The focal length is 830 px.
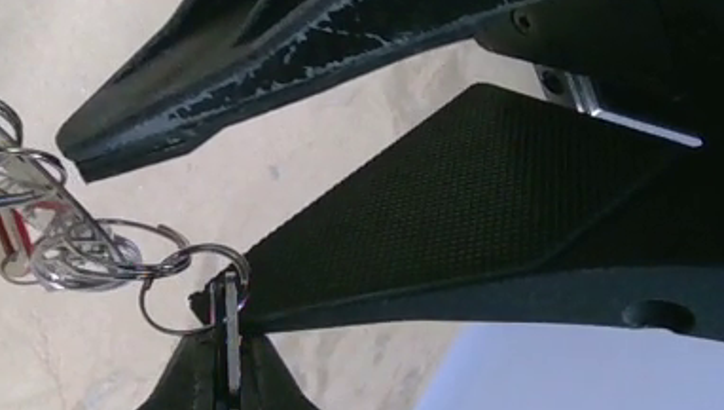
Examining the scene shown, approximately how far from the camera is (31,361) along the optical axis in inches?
13.29

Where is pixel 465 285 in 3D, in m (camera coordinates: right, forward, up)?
(0.016, 0.134, -0.012)

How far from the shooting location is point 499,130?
0.161m

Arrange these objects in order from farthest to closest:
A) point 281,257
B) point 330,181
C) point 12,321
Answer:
point 330,181 → point 12,321 → point 281,257

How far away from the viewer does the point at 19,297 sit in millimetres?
320

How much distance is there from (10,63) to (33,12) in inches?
0.79

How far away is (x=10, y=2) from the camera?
270 millimetres

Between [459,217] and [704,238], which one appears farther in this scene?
[459,217]

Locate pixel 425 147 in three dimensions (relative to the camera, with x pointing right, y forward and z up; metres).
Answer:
(0.012, 0.165, 0.012)

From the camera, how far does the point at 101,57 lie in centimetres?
31.1

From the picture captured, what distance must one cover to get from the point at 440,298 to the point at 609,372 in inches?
23.98

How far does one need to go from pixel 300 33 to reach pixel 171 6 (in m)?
0.241

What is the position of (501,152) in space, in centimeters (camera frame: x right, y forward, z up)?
(2.4, 15.5, 1.0)

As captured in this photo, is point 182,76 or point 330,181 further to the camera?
point 330,181

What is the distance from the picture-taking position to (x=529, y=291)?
13.2 cm

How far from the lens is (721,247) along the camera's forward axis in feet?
0.395

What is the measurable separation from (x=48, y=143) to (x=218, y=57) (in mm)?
213

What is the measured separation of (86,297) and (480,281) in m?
0.260

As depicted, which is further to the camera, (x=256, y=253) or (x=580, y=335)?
(x=580, y=335)

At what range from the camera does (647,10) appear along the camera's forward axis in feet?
0.414

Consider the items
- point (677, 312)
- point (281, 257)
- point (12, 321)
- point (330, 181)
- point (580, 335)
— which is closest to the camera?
point (677, 312)

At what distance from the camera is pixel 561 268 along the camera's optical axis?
0.420ft

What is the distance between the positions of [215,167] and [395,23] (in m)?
0.294
